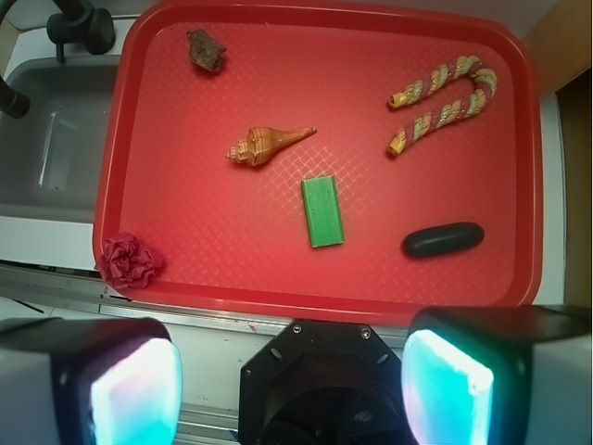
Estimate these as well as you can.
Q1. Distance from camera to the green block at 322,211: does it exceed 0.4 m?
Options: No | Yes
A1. No

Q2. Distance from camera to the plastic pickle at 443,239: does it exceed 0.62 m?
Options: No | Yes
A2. No

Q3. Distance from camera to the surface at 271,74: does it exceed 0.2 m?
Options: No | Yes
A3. Yes

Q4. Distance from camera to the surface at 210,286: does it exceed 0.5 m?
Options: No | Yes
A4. No

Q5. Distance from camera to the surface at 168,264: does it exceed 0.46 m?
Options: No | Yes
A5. No

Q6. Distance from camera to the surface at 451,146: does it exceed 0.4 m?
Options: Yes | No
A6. No

